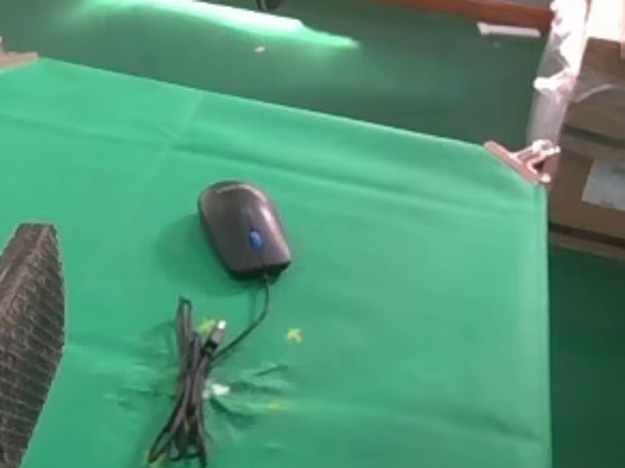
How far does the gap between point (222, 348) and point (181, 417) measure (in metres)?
0.08

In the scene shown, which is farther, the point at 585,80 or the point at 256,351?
the point at 585,80

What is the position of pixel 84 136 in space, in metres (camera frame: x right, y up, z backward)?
(-0.228, 0.098, -0.933)

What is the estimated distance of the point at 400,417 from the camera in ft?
2.17

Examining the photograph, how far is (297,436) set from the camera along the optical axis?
63.8 centimetres

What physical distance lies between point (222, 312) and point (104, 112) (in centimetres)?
33.9

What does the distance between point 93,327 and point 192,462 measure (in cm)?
15.0

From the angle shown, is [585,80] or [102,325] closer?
[102,325]

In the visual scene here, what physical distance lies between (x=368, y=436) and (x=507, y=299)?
0.21 meters

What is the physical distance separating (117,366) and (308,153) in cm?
34.6

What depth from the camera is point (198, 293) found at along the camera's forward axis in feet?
2.46

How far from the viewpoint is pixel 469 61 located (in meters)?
3.22

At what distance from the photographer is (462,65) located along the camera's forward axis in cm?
317.6

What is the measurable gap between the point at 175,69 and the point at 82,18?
498 millimetres

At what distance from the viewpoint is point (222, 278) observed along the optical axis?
30.36 inches

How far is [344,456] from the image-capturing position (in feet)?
2.06

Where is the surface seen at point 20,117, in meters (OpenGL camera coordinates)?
(-0.300, 0.121, -0.954)

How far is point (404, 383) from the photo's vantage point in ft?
2.26

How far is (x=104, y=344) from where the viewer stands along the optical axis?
69.1cm

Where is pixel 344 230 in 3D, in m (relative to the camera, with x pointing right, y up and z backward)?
(0.029, 0.003, -0.840)
